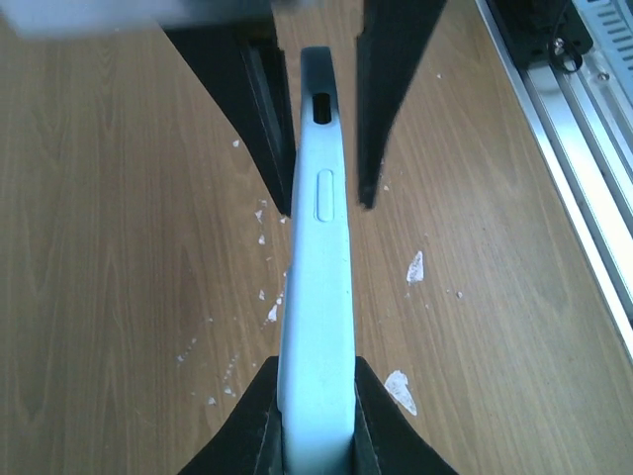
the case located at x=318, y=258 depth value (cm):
7.7
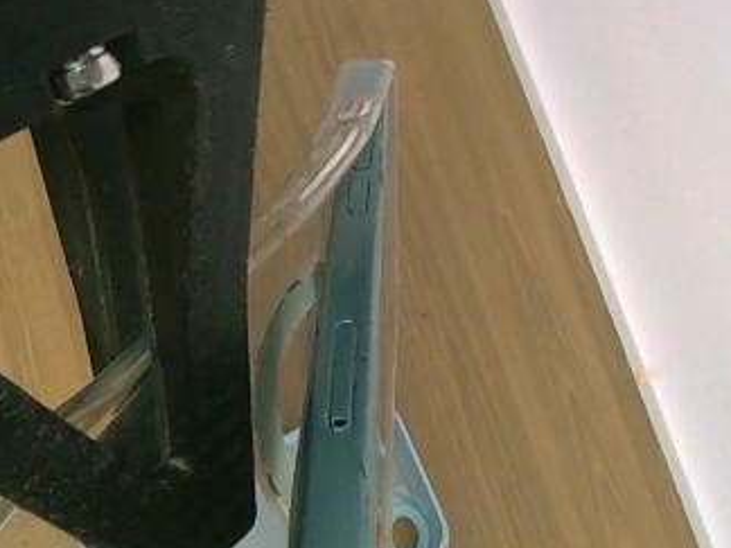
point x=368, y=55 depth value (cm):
47.0
